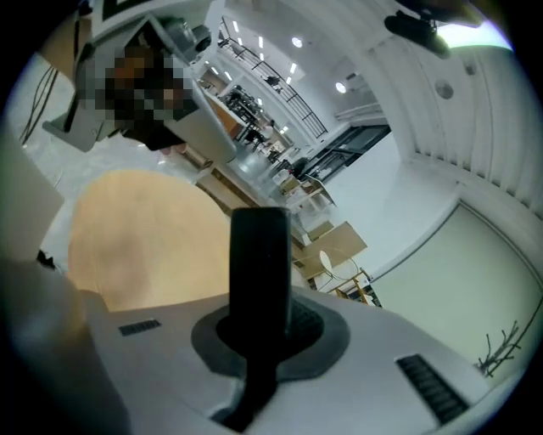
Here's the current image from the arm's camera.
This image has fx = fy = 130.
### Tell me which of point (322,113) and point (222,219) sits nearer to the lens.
Point (222,219) sits closer.

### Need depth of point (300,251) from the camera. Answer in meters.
Looks like 2.11 m.

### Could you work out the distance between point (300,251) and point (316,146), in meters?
5.80 m

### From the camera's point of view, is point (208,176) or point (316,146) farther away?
Point (316,146) sits farther back.

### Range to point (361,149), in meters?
The camera is 3.43 m from point (361,149).

